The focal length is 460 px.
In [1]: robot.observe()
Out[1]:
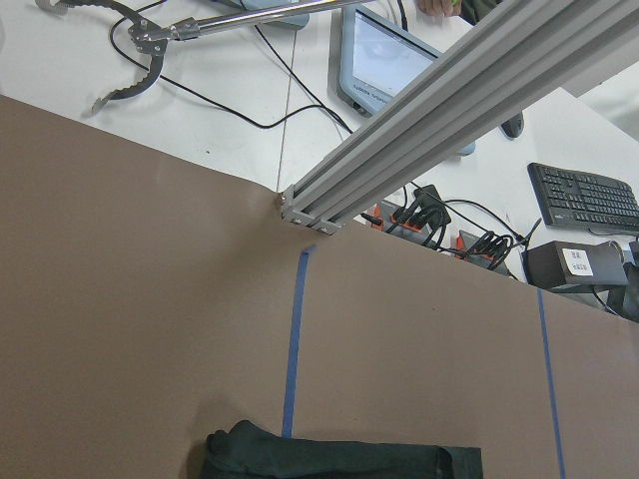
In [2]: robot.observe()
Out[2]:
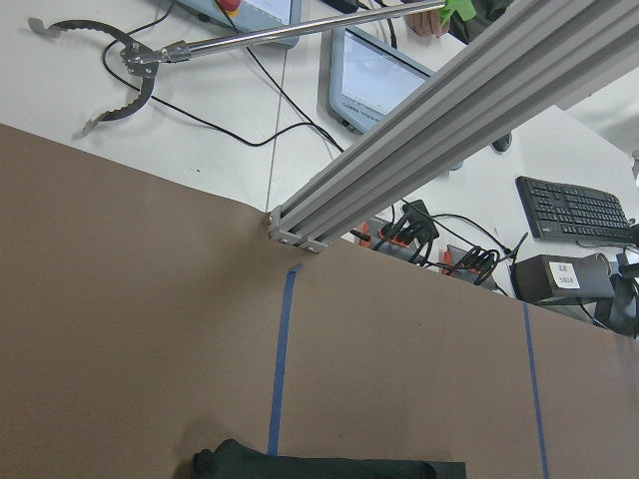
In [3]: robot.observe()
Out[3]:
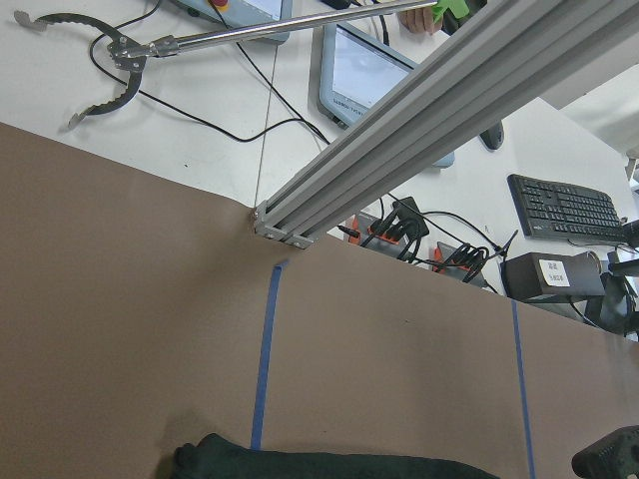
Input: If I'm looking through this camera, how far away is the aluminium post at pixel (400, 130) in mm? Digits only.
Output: 337
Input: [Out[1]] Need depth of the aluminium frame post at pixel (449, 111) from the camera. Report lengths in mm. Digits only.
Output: 323
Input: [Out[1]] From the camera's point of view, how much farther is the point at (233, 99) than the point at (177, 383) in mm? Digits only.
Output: 263
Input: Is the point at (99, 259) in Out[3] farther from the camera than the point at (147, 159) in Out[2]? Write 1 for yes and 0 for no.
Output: 0
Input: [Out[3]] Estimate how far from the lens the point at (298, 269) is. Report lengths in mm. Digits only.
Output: 508
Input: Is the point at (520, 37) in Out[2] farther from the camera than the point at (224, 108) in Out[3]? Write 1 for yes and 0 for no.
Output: 0
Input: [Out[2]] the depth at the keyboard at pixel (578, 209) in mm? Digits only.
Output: 1096
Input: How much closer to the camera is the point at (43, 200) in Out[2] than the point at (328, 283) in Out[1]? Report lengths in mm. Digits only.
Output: 101
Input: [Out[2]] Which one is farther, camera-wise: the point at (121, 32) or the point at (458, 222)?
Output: point at (458, 222)
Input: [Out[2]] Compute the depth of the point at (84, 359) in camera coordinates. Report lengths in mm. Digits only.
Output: 363
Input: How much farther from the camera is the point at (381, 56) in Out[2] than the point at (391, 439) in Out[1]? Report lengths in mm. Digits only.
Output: 395
